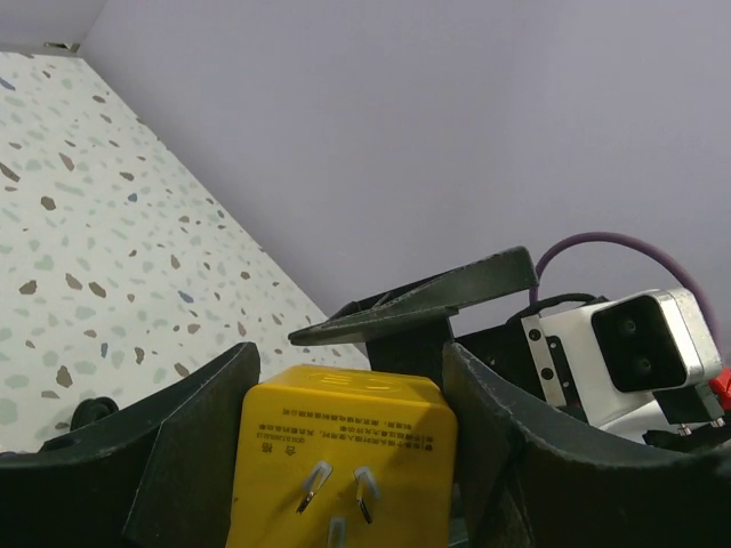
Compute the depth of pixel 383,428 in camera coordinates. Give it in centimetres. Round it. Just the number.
11
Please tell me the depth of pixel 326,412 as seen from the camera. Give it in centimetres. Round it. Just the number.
11
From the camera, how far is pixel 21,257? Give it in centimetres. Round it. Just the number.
41
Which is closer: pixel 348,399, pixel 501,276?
pixel 348,399
